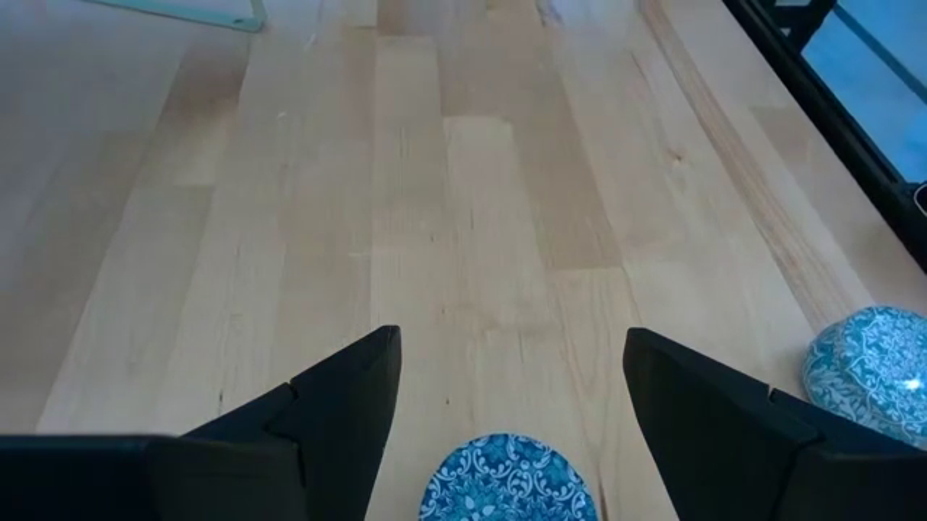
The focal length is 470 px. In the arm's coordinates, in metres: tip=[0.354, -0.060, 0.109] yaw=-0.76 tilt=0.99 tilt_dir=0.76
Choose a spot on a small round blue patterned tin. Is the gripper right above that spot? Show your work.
Small round blue patterned tin: at (503, 479)
Going straight down, the gripper lands at: (480, 445)
Gap right in the picture: about 0.008 m
Gap up in the picture: about -0.012 m
Picture right, in the arm's axes = (cos(yaw), sin(yaw)) = (cos(-0.76), sin(-0.76)) = (0.725, -0.689)
Picture up, in the arm's axes = (-sin(yaw), cos(yaw)) = (0.689, 0.725)
Move = gap right * picture right + gap up * picture up = 0.008 * (0.725, -0.689) + (-0.012) * (0.689, 0.725) = (-0.002, -0.014) m
New position = tip + move = (0.354, -0.060) + (-0.002, -0.014) = (0.352, -0.074) m
Distance to move = sqrt((-0.002)^2 + (-0.014)^2) = 0.014 m
Lined up (within 0.02 m)? 0.014 < 0.02, so yes
